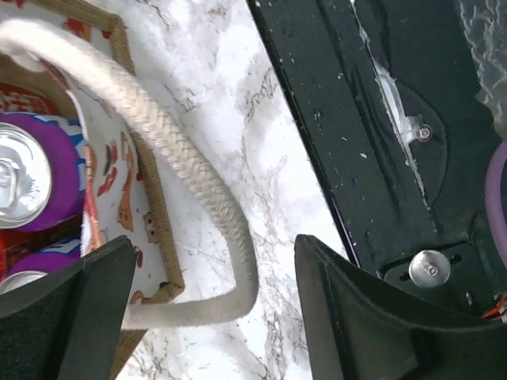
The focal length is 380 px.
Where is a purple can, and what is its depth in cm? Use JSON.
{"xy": [17, 168], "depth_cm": 18.7}
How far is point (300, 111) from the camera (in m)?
0.281
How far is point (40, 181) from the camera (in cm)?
18.8
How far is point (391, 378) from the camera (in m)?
0.063
